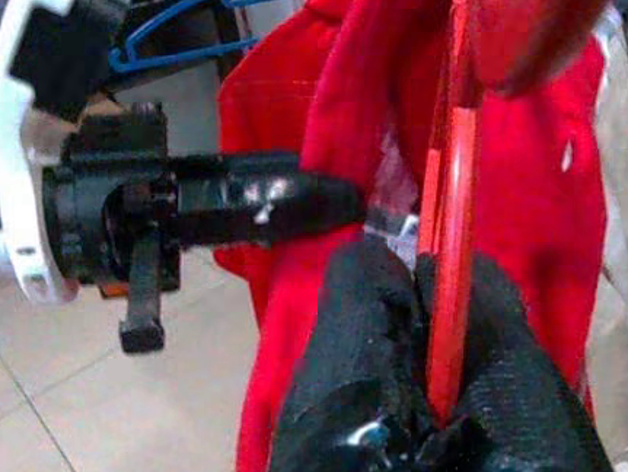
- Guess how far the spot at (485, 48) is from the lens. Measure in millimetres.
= 59
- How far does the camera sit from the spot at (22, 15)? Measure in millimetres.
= 165
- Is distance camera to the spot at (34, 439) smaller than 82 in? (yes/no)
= yes
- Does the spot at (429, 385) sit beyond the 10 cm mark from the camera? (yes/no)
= no
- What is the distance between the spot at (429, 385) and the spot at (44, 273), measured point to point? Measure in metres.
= 0.176
